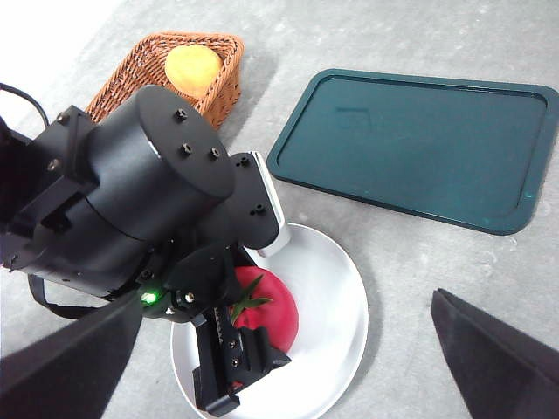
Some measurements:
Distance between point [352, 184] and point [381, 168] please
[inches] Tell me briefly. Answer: About 1.3 inches, straight-line.
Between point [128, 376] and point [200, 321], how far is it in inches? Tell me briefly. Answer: roughly 7.8 inches
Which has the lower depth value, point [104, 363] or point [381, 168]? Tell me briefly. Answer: I'd say point [104, 363].
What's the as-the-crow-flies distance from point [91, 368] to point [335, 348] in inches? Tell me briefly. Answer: Estimated: 10.1 inches.
